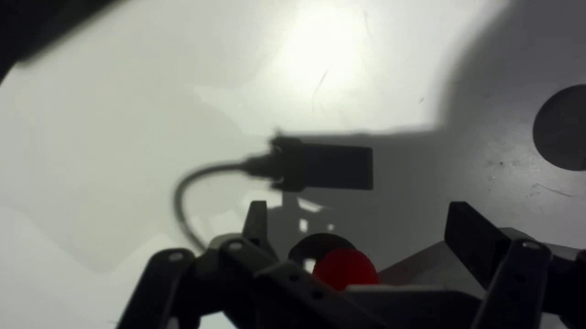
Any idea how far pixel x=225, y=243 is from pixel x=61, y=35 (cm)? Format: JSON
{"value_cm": 23.0}

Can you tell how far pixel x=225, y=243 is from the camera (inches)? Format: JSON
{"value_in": 4.5}

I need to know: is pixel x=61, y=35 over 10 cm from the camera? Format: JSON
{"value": true}

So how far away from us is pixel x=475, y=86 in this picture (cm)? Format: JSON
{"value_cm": 21.4}

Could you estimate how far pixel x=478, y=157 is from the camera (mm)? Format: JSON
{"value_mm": 222}

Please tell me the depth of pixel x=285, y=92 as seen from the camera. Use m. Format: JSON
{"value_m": 0.230}

